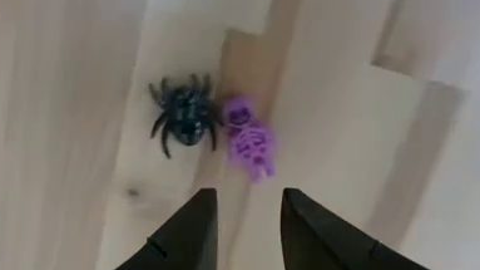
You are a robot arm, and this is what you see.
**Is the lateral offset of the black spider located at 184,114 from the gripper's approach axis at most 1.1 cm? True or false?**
False

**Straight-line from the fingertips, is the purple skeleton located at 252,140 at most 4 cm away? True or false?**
False

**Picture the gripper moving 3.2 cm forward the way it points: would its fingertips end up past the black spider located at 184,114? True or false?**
False

